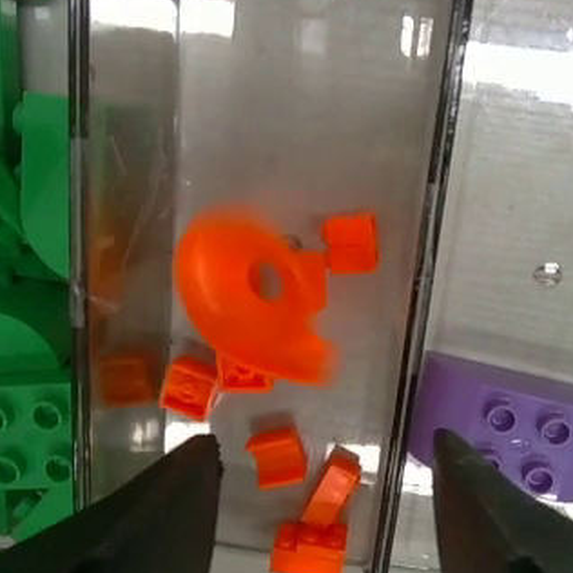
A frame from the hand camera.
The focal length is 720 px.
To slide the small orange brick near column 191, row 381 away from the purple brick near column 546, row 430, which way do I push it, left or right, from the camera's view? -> left
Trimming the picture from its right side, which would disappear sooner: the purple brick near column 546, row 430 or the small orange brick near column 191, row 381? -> the purple brick
